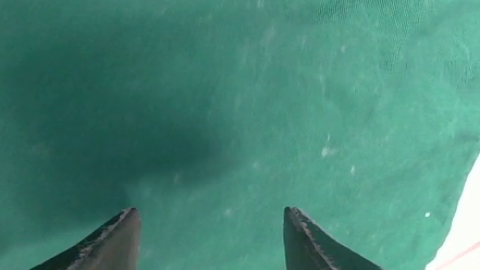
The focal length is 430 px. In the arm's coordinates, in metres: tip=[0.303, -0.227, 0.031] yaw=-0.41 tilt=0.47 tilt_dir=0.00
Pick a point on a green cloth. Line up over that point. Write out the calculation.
Green cloth: pixel (208, 53)
Going straight down, the gripper lands at: (195, 183)
Gap right in the picture ≈ 0.007 m
Gap up in the picture ≈ 0.052 m
Picture right, in the arm's axes = (cos(yaw), sin(yaw)) = (cos(-0.41), sin(-0.41)) = (0.917, -0.399)
Picture up, in the arm's axes = (-sin(yaw), cos(yaw)) = (0.399, 0.917)
Move = gap right * picture right + gap up * picture up = 0.007 * (0.917, -0.399) + 0.052 * (0.399, 0.917) = (0.027, 0.045) m
Target = tip + move = (0.303, -0.227) + (0.027, 0.045) = (0.330, -0.182) m
Length of the move = sqrt(0.027^2 + 0.045^2) = 0.052 m
Lined up before moving (within 0.02 m)? 0.052 >= 0.02, so no
